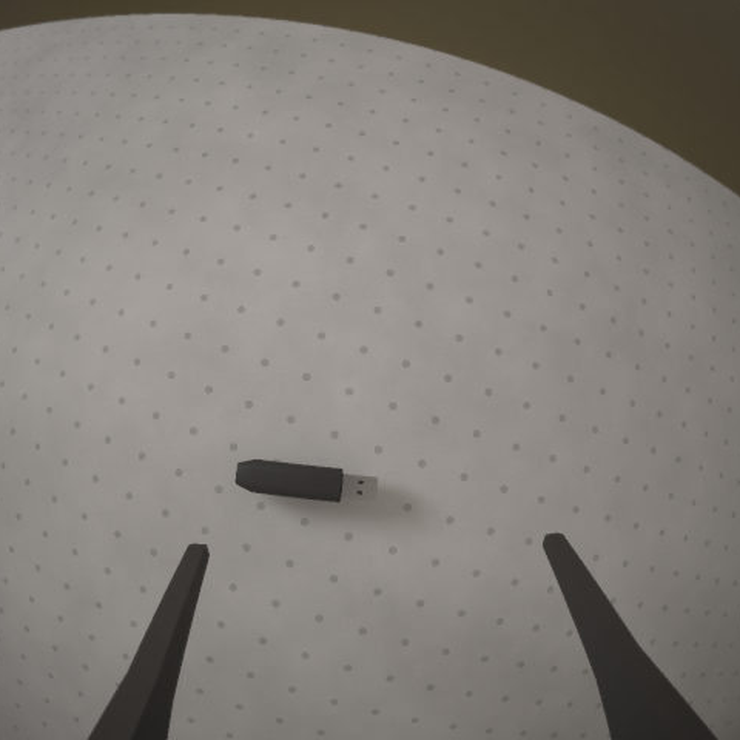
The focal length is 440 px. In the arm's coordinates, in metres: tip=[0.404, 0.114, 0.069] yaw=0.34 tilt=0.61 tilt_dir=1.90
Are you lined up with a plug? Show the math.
Plug: pixel (304, 481)
Where the gripper would land if it went straight down: (372, 534)
Gap right in the picture ≈ -0.022 m
Gap up in the picture ≈ 0.021 m
Picture right, in the arm's axes = (cos(yaw), sin(yaw)) = (cos(0.34), sin(0.34)) = (0.943, 0.333)
Picture up, in the arm's axes = (-sin(yaw), cos(yaw)) = (-0.333, 0.943)
Move = gap right * picture right + gap up * picture up = -0.022 * (0.943, 0.333) + 0.021 * (-0.333, 0.943) = (-0.028, 0.012) m
New position = tip + move = (0.404, 0.114) + (-0.028, 0.012) = (0.376, 0.126) m
Length of the move = sqrt((-0.028)^2 + 0.012^2) = 0.030 m
Lined up (within 0.02 m)? 0.030 >= 0.02, so no
